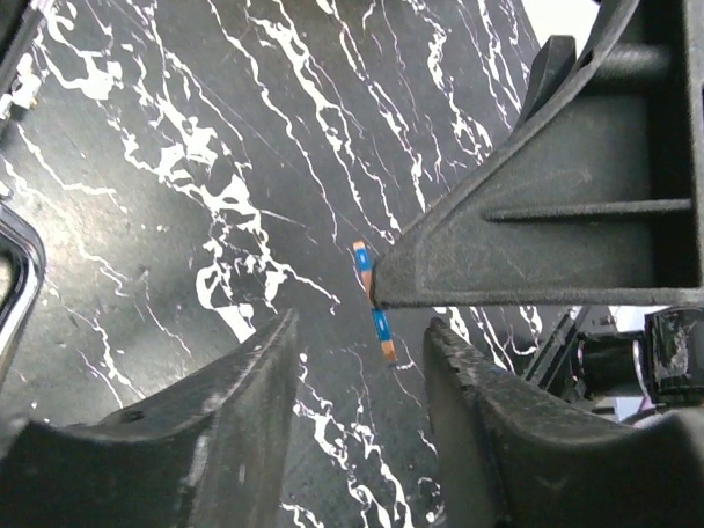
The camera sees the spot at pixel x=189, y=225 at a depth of 253 mm.
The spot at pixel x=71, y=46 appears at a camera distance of 232 mm.
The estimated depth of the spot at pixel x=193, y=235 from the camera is 253 mm.
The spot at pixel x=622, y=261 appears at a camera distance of 129 mm.
